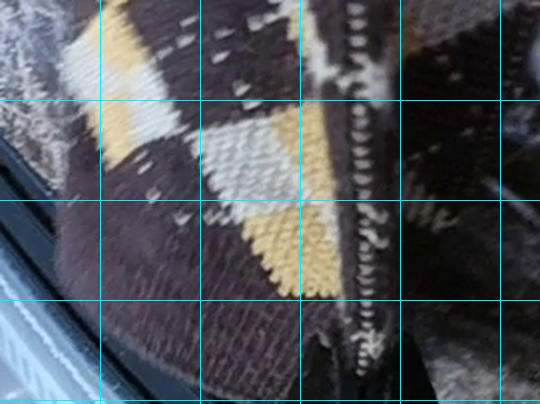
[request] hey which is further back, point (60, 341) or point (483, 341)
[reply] Point (60, 341)
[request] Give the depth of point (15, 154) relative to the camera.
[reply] 9 inches
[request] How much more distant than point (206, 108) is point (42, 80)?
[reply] 4 inches
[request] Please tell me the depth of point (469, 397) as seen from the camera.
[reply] 4 inches
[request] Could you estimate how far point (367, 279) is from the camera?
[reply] 3 inches
